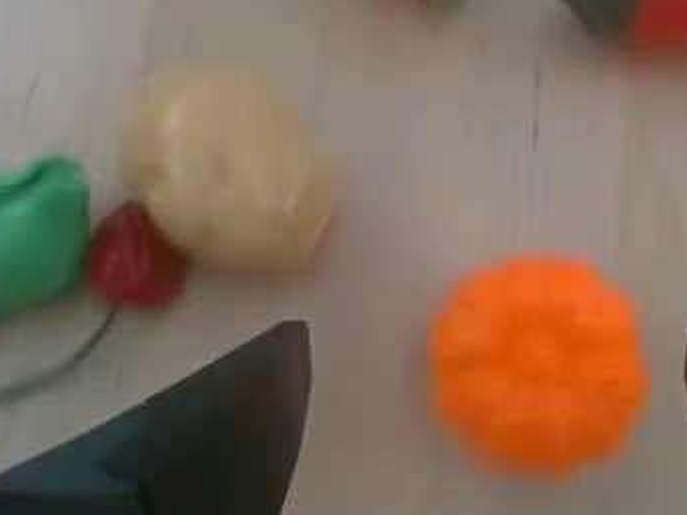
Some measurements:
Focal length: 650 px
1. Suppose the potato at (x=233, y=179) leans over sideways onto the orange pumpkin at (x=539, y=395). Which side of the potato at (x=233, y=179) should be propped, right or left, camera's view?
right
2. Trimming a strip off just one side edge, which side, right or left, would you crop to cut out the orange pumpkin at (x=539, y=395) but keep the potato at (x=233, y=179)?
right
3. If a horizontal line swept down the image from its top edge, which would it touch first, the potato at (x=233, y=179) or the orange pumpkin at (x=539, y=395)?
the potato
